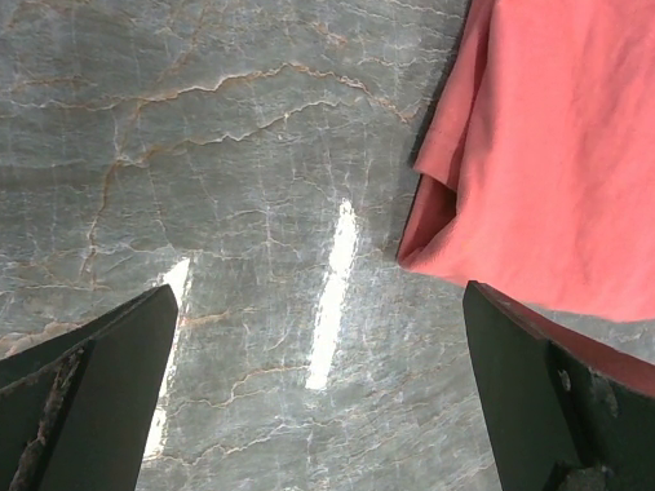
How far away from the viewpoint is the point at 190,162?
0.20m

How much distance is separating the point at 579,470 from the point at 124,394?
0.09m

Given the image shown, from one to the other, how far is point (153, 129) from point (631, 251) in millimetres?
303

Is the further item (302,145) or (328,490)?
(328,490)

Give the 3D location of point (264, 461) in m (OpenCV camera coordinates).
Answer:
(-0.031, 0.105, 0.247)

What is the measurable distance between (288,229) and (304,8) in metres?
0.10

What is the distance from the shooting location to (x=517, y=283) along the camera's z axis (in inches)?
10.82

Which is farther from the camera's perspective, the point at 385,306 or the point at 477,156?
the point at 385,306

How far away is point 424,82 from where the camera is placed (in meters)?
0.25

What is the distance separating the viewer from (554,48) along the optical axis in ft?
0.86

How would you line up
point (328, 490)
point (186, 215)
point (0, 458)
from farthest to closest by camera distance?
point (328, 490)
point (186, 215)
point (0, 458)

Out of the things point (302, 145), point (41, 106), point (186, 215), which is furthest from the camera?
point (302, 145)

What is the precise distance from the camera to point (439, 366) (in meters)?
0.30

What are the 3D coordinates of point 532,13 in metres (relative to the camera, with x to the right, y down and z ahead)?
(0.102, -0.116, 0.248)

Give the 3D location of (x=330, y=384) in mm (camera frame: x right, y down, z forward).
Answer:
(1, 71, 260)

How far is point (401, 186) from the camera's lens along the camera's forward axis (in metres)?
0.26

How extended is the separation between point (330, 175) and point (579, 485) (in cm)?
17.3

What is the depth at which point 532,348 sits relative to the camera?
0.10 meters

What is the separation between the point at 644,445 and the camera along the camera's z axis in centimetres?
6.6

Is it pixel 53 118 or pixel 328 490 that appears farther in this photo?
pixel 328 490

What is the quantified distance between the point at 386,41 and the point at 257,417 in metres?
0.19

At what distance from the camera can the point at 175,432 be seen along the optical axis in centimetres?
21.8

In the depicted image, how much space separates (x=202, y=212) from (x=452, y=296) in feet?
0.53
